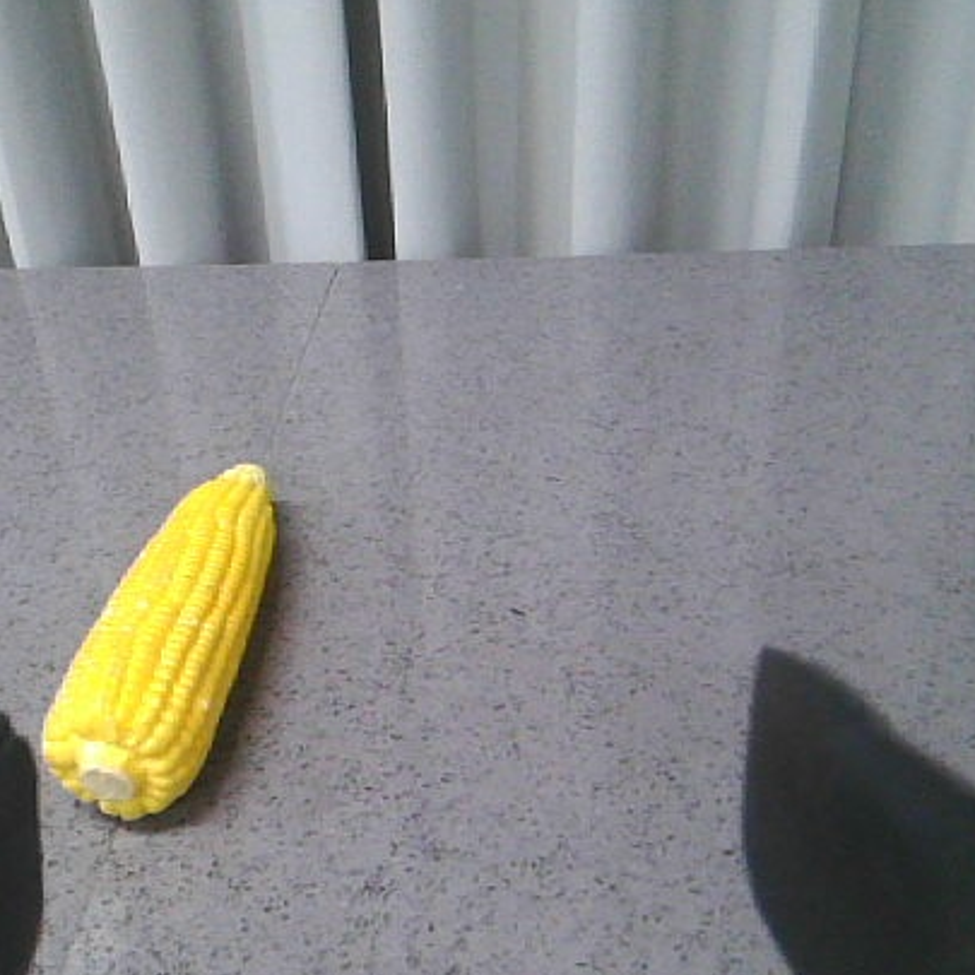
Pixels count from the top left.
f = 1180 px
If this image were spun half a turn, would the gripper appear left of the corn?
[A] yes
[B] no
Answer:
[A]
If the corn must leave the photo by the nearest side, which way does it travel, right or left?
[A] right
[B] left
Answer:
[B]
